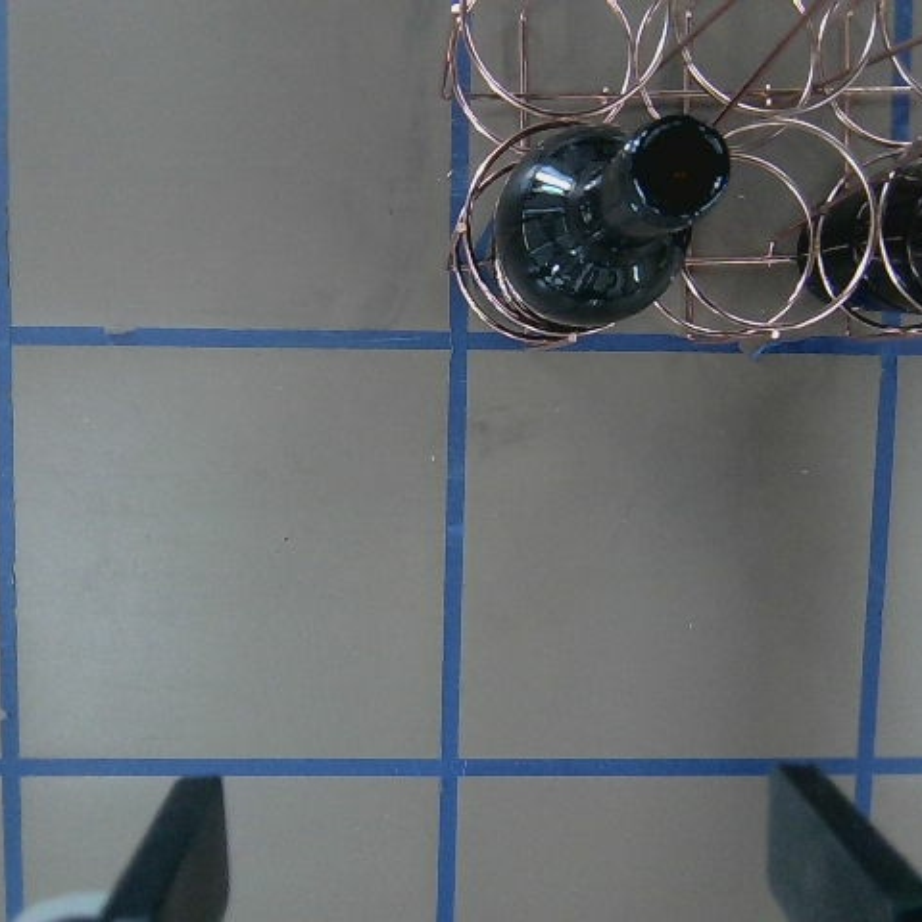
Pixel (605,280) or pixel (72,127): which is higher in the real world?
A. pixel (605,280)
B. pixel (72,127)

A.

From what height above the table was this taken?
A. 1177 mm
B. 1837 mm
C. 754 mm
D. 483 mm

D.

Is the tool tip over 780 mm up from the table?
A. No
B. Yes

A.

